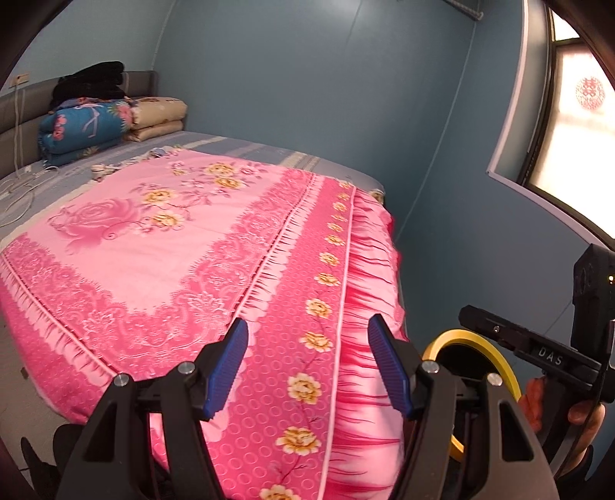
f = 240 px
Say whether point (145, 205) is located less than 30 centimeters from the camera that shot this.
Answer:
no
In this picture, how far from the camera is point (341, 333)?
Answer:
Somewhere near 41.2 centimeters.
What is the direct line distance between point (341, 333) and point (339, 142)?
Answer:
That's roughly 155.0 centimeters.
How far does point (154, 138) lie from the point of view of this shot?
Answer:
Close to 133.9 centimeters.
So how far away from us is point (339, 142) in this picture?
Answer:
157.6 centimeters or so.
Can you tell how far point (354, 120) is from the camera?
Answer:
146.1 centimeters from the camera.
